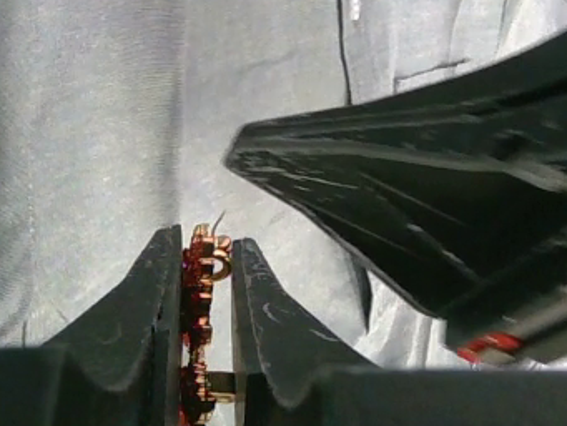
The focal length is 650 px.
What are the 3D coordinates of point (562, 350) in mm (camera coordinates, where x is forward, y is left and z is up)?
(179, -72, -35)

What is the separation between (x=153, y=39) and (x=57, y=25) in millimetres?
39

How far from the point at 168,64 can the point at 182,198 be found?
0.164 ft

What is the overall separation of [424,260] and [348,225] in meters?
0.02

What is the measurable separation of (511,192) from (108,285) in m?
0.13

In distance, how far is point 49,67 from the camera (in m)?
0.18

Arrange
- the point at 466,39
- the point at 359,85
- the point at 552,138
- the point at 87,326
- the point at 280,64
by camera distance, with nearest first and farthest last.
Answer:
the point at 87,326 < the point at 552,138 < the point at 280,64 < the point at 359,85 < the point at 466,39

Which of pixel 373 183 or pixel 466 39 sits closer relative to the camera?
pixel 373 183

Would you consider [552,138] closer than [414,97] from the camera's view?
Yes

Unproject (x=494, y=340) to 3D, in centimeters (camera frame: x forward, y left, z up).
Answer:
(18.4, -5.7, -3.4)

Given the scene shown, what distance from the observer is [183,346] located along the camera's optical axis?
0.13 metres

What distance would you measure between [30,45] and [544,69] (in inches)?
5.27

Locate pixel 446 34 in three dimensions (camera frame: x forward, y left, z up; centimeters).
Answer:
(41.7, -10.3, 11.4)

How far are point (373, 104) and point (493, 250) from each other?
5.2 cm

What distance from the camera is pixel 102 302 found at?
0.10 m

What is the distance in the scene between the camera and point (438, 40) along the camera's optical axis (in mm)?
411

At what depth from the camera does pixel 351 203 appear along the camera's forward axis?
0.633 ft

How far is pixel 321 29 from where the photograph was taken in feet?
0.96

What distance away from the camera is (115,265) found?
0.700ft

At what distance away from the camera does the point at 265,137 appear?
19.0 centimetres

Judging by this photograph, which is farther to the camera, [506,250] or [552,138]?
[506,250]

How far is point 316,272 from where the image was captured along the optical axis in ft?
1.09

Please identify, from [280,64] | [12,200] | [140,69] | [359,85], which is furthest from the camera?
[359,85]
